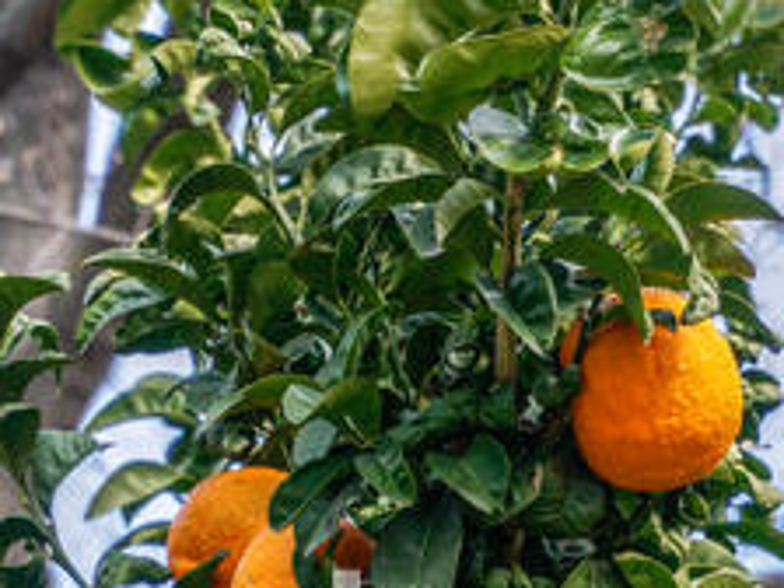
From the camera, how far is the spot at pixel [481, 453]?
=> 112.8 centimeters.
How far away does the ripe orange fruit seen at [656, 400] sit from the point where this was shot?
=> 111.1 centimeters.
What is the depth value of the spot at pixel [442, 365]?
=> 119.5 centimeters.
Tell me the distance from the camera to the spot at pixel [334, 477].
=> 116.0 centimeters.
